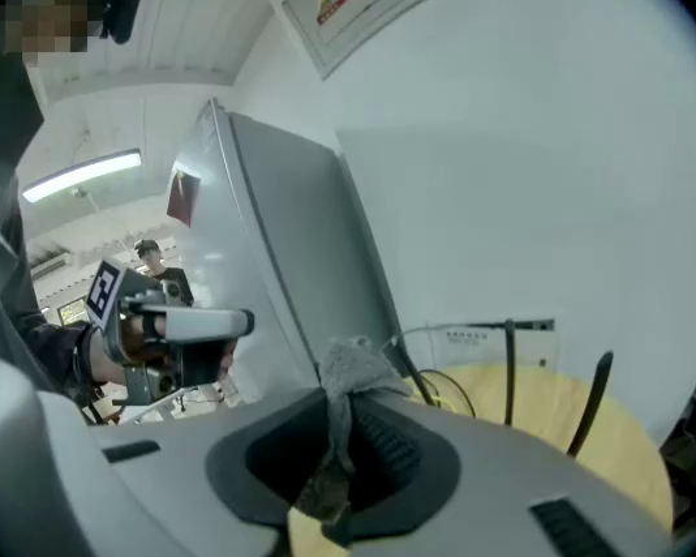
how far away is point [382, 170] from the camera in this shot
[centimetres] roughly 47.8 centimeters
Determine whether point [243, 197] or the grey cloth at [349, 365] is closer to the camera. the grey cloth at [349, 365]
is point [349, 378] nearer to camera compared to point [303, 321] yes
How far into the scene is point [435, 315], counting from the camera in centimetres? roughly 50.8 centimeters
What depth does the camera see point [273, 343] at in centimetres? roughly 43.8 centimeters
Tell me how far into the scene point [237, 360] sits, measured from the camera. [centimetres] roughly 62.5 centimeters
